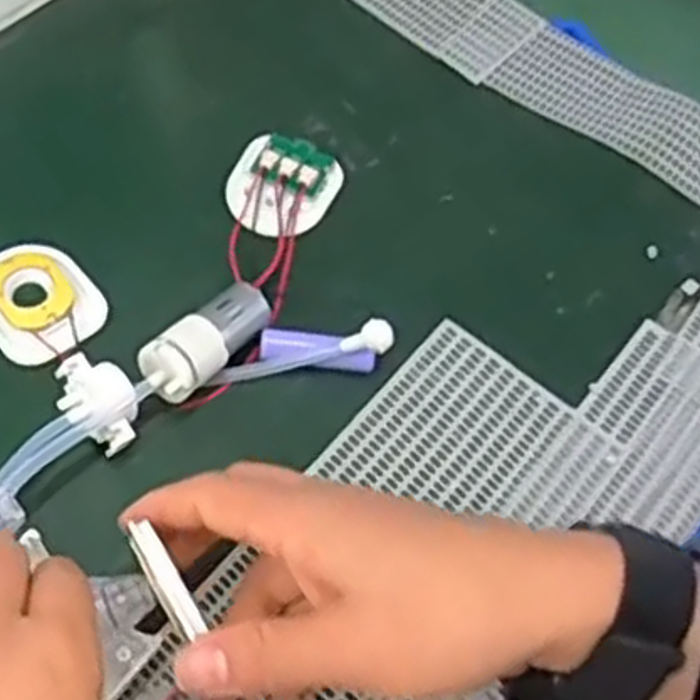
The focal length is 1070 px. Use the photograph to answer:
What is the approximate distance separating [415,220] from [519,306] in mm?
67

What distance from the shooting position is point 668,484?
1.542ft

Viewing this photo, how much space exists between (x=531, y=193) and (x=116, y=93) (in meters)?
0.22

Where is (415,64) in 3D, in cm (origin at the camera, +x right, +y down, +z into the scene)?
(3.6, -15.5, 57.9)

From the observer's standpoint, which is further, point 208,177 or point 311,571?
point 208,177

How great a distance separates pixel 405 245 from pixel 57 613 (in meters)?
0.27

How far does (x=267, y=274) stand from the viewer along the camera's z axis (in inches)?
19.02

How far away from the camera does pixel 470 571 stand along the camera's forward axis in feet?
1.06

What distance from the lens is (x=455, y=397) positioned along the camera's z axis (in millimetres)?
482

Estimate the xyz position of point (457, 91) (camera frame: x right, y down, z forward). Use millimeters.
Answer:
(58, -138, 571)

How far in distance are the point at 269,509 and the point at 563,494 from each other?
6.53 inches

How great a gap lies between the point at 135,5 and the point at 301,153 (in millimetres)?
142

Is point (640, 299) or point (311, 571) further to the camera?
point (640, 299)

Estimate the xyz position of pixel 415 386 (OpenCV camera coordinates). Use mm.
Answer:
(28, 16, 481)

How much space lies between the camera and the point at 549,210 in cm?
53.5

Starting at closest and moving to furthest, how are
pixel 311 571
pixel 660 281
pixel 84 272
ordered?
pixel 311 571 → pixel 84 272 → pixel 660 281

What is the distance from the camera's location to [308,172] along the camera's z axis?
0.52 metres

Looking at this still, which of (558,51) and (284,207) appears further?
(558,51)

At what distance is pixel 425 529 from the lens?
33.5cm

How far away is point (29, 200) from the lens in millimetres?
497

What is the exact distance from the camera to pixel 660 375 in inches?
19.46

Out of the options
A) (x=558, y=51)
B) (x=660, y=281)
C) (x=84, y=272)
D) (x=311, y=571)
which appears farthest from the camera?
(x=558, y=51)

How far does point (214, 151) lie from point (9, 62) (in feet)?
0.39
